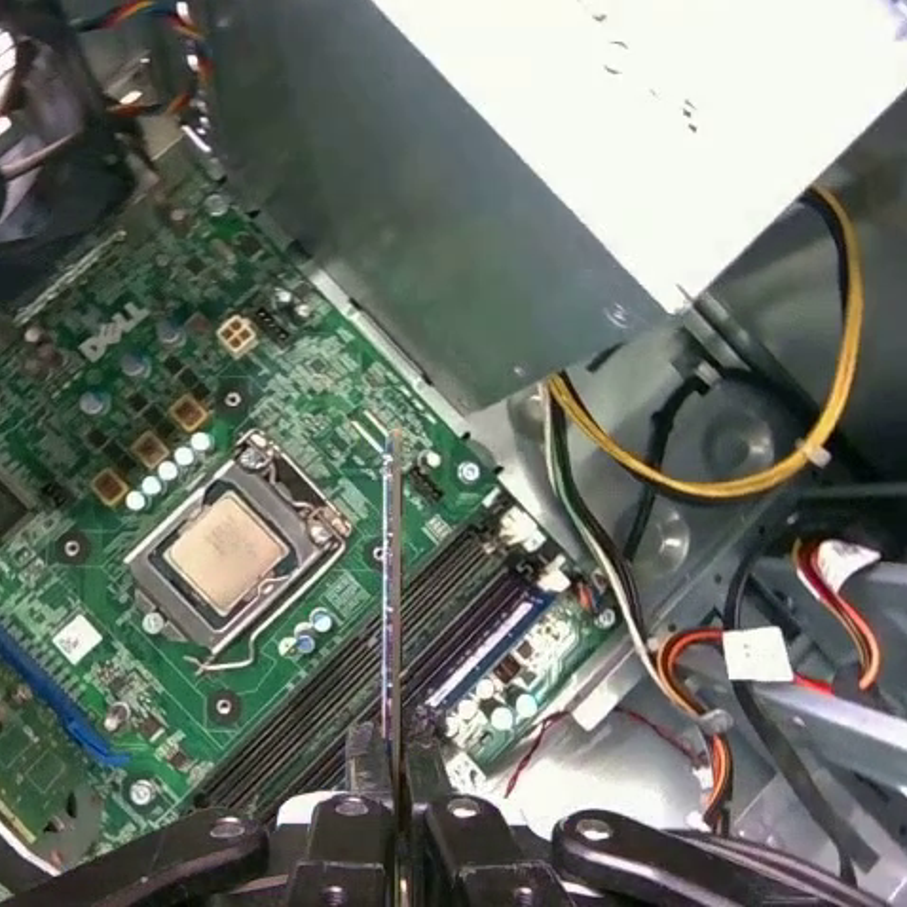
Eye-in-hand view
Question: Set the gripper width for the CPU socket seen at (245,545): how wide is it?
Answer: about 66 mm

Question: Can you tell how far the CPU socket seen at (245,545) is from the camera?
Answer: about 256 mm

